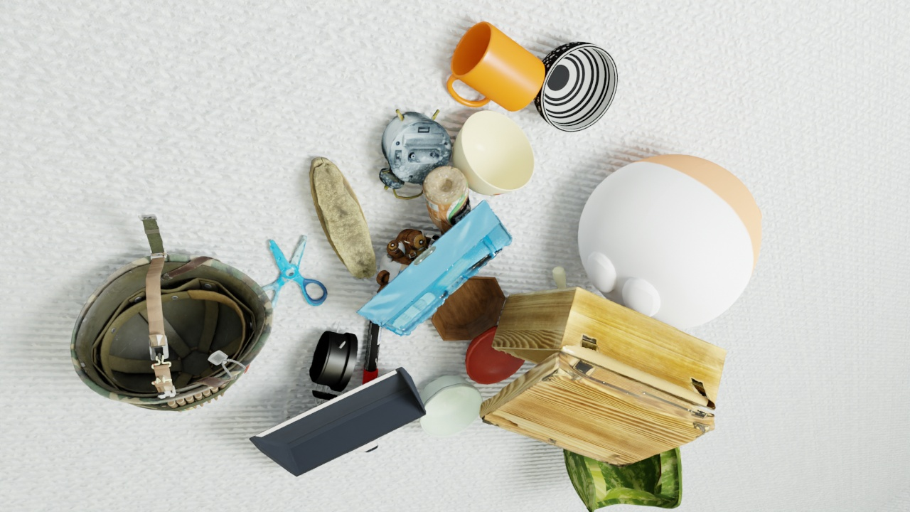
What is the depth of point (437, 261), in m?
0.913
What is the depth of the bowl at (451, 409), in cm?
113.3
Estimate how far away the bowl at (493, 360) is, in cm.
113.5
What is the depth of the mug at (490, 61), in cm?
85.2
